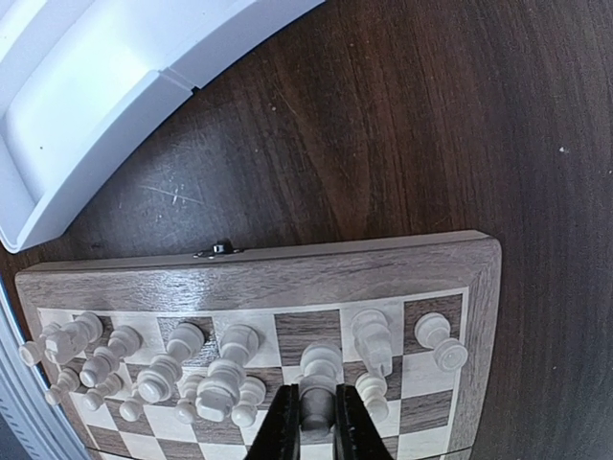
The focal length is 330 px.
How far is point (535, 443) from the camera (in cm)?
19.9
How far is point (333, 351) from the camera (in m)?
0.116
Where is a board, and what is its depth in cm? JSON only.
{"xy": [299, 296], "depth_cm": 14.6}
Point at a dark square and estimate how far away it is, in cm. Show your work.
Position in the image: (299, 330)
Edges: (277, 340), (340, 335)
Span in pixels = sqrt((340 - 277)**2 + (340 - 335)**2) = 63 px
Actual span ~ 3.0 cm
Distance from the camera = focal length * actual span / span in pixels = 330 * 3.0 / 63 = 15.7 cm
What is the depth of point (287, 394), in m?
0.084
